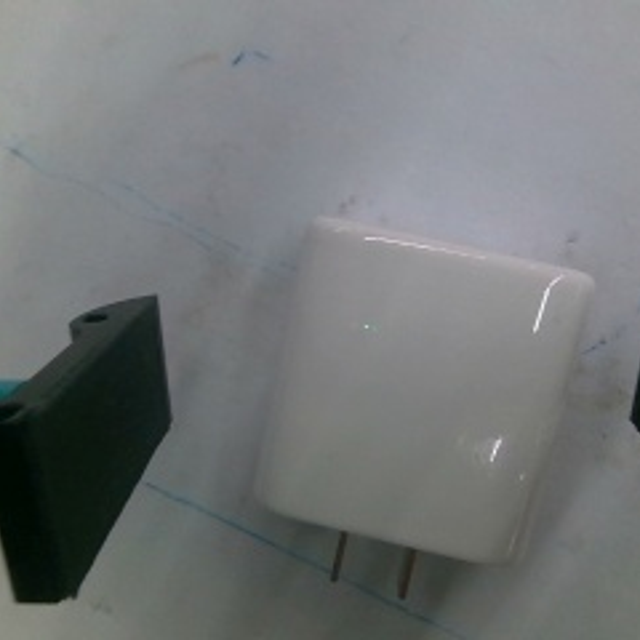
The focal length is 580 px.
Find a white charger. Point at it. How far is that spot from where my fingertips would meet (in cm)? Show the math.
Where the fingertips would meet: pixel (398, 358), depth: about 11.4 cm
White charger: pixel (433, 329), depth: about 9.2 cm
Forward = object depth - fingertip depth = 9.2 - 11.4 = -2.2 cm
Right of the fingertips: about 0.4 cm
Down from the fingertips: about -0.6 cm
Straight-line distance = sqrt(forward^2 + right^2 + down^2) = sqrt((-2.2)^2 + 0.4^2 + (-0.6)^2) = 2.3 cm
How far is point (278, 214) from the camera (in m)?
0.12
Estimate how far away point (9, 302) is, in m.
0.12
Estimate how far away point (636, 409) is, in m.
0.11
